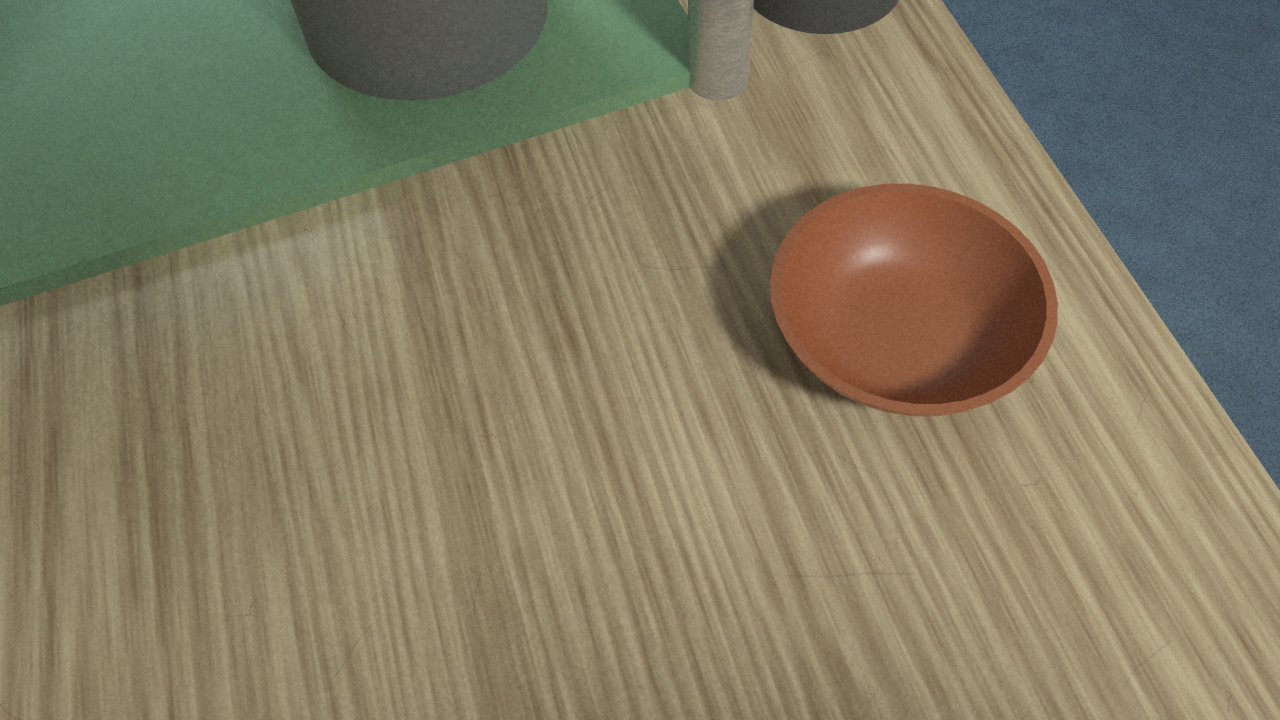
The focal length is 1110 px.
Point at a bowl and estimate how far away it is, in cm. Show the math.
Position in the image: (913, 299)
Edge pixels: (771, 300), (1057, 300)
Span in pixels = 1057 - 771 = 286 px
Actual span ≈ 7.7 cm
Depth = focal length · actual span / span in pixels = 1110 · 7.7 / 286 = 29.9 cm
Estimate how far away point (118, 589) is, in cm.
28.9
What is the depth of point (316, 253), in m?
0.35
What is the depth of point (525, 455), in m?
0.31
